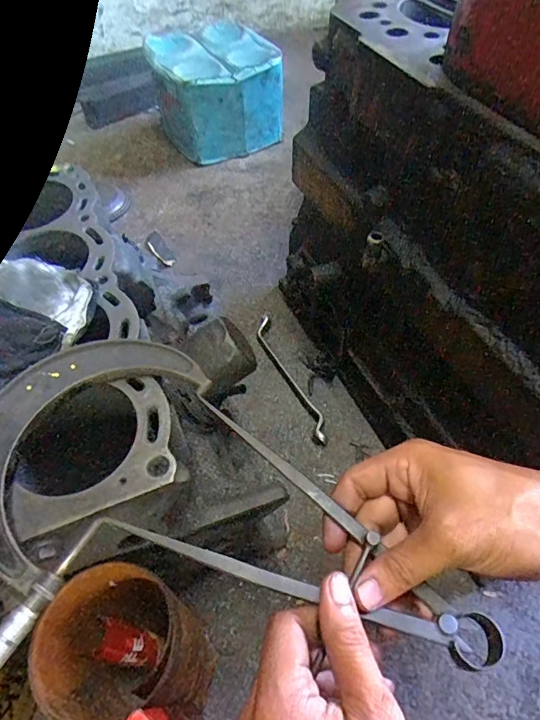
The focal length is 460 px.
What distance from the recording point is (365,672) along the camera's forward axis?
0.204 meters

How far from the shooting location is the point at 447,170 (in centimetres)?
37.9

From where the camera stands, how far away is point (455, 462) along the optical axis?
25.7 centimetres

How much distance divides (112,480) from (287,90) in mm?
1277

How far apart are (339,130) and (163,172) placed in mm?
588

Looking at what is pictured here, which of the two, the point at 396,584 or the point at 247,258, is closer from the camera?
the point at 396,584

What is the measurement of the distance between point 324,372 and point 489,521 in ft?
1.416

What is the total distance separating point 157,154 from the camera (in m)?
1.017

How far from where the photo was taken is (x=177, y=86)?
865mm

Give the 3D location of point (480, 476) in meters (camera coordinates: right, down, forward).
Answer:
(0.114, 0.063, 0.249)

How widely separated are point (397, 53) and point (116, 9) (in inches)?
44.80

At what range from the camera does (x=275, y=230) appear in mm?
856

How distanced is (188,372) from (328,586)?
16.8 centimetres

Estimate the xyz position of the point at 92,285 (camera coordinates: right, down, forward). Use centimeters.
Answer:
(-15.0, -6.3, 39.1)

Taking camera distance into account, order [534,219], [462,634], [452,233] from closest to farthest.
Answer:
[462,634], [534,219], [452,233]

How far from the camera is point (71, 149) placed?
102.8cm

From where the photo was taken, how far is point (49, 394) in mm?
323

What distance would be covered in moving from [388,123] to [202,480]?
1.198 ft

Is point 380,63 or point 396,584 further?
point 380,63

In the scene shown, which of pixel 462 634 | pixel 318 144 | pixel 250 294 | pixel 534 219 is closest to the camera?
pixel 462 634

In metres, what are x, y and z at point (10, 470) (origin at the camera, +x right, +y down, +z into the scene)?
(-0.161, 0.069, 0.288)

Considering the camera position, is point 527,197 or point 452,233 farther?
point 452,233

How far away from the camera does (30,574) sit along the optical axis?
9.98 inches
